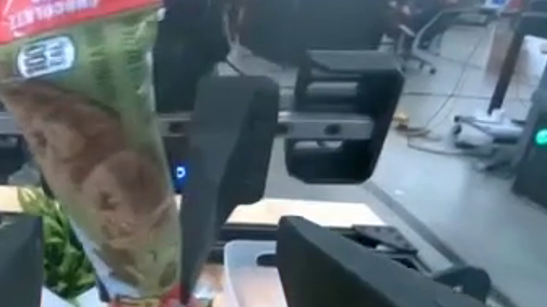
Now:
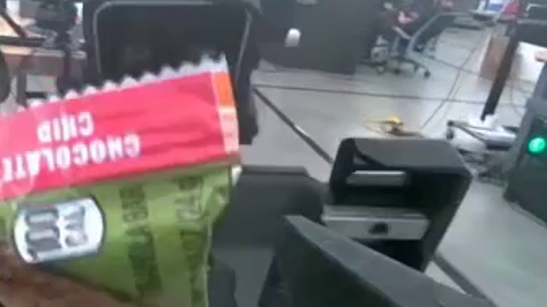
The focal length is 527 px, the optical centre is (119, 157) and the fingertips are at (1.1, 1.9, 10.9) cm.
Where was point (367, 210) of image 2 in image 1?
[323, 114]
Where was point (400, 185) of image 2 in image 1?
[353, 96]
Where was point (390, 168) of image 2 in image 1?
[344, 78]
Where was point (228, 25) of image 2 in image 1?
out of view
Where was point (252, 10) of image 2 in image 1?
out of view
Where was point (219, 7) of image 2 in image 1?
out of view
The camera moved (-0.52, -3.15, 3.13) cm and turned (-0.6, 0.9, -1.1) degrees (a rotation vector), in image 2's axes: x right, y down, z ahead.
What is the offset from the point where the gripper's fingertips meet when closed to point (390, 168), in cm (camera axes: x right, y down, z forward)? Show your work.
Same point in image 1: (344, 78)
Lens distortion: small
Without the rotation = (344, 78) rotated by (0.6, -0.9, 1.1) degrees = (336, 77)
Shift in y = 77 - 168 = -91 px
Pixels from centre = 77 - 157 = -80 px
Depth = (focal length × move down - pixels from centre × move ahead) / shift = (527 × (-3.15) - (-80) × 3.13) / (-91) = (-1660.05 - (-250.4)) / (-91) = -1409.65 / (-91) = 15.5 cm
Right of the camera = (x - centre x) × depth / focal length = (390 - 119) × 15.5 / 527 = 8.0 cm
Down from the camera = (y - centre y) × depth / focal length = (168 - 157) × 15.5 / 527 = 0.3 cm
From the fingertips = (right, down, depth) - fingertips = (8.0, 0.3, 15.5) - (1.1, 1.9, 10.9) = (6.9, -1.6, 4.6) cm
Between the fingers? no
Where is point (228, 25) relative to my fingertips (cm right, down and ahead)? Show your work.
Same point in image 1: out of view, so can't triangulate
Estimated depth ≈ 15.1 cm
Right of the camera = (x - centre x) × depth / focal length = (228 - 119) × 15.1 / 527 = 3.1 cm
Down from the camera = (y - centre y) × depth / focal length = (25 - 157) × 15.1 / 527 = -3.8 cm
From the fingertips = (right, down, depth) - fingertips = (3.1, -3.8, 15.1) - (1.1, 1.9, 10.9) = (2.0, -5.7, 4.2) cm
Between the fingers? no
